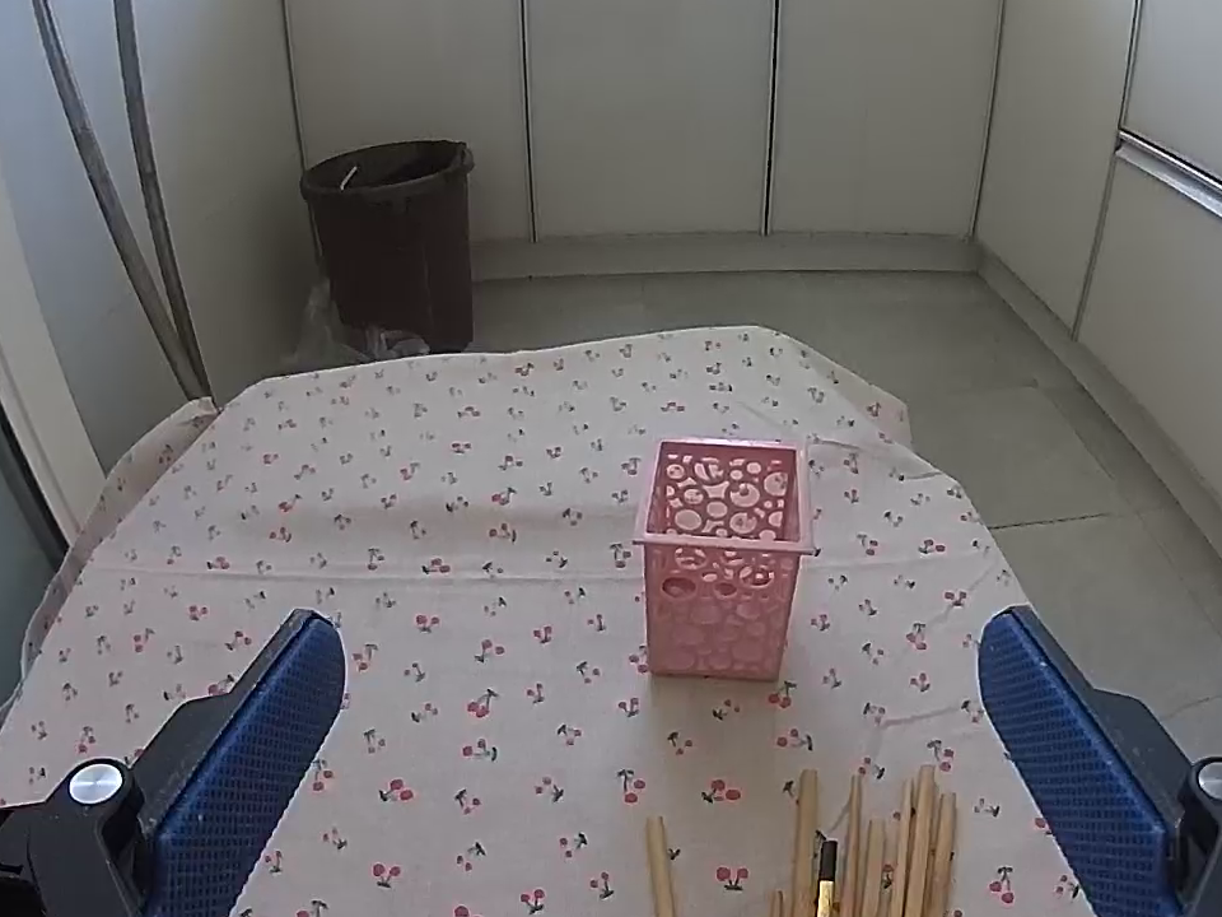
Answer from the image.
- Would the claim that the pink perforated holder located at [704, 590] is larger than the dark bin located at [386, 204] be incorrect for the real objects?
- Yes.
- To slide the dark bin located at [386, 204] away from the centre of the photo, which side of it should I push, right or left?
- Right.
